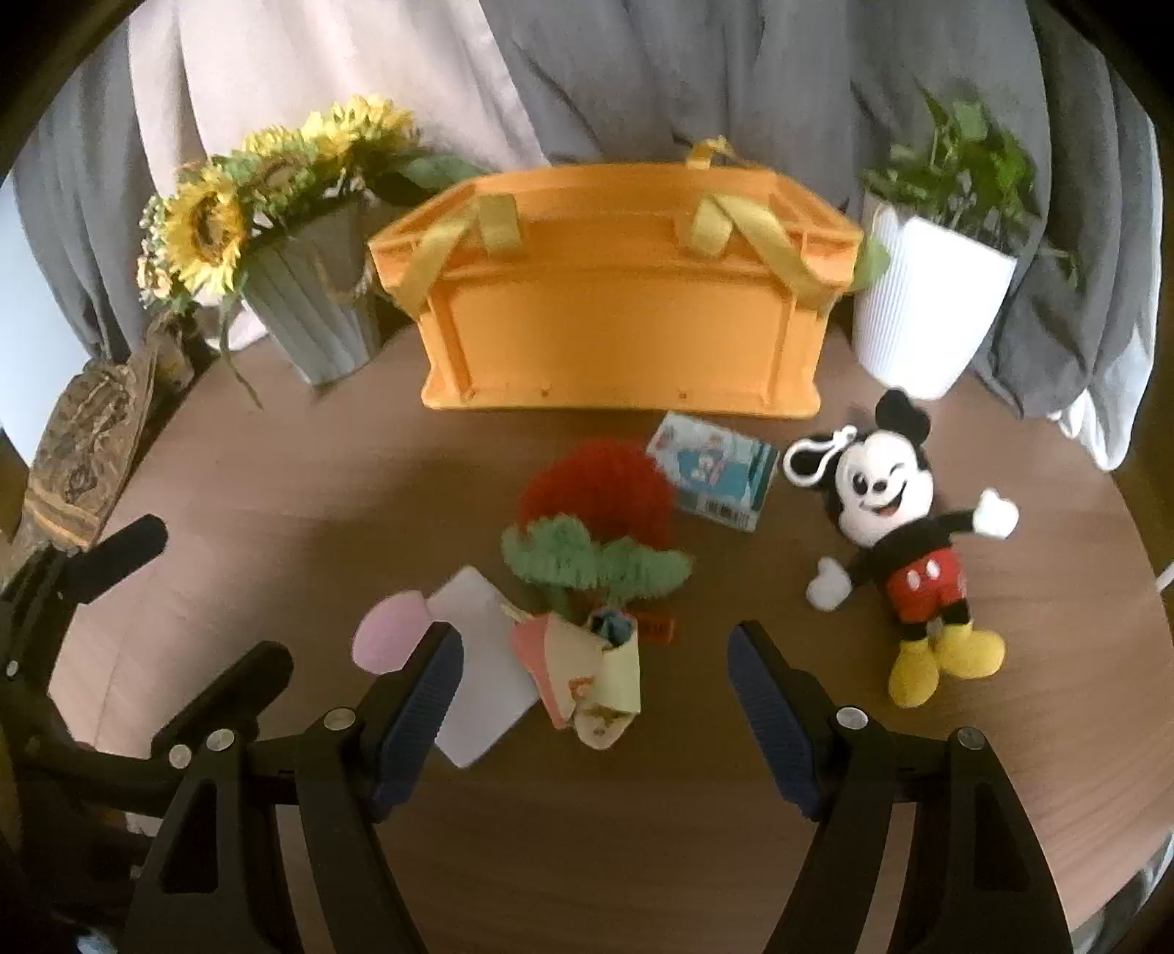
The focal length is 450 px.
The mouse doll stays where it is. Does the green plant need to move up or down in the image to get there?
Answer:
Down
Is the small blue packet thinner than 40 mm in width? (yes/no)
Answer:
No
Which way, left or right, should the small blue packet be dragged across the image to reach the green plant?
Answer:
Right
